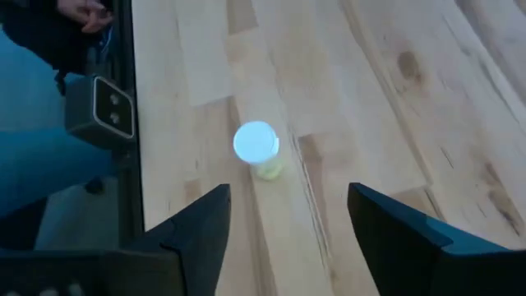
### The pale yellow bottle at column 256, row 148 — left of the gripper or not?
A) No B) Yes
B

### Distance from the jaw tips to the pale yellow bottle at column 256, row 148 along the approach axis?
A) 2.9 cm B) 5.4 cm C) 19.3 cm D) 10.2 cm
B

